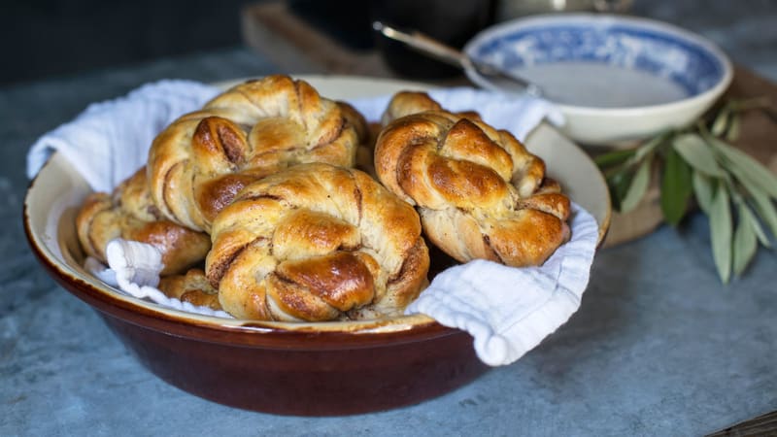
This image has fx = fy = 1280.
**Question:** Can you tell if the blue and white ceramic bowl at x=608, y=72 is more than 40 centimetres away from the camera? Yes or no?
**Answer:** yes

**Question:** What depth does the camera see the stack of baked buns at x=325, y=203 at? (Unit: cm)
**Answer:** Estimated at 58.4 centimetres.

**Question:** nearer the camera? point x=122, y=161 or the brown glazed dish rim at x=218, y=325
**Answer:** The brown glazed dish rim at x=218, y=325 is nearer the lens.

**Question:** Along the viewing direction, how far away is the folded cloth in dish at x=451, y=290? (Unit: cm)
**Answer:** Approximately 57.1 centimetres.

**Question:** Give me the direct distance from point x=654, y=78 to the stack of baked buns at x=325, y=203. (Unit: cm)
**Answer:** They're about 40.5 centimetres apart.

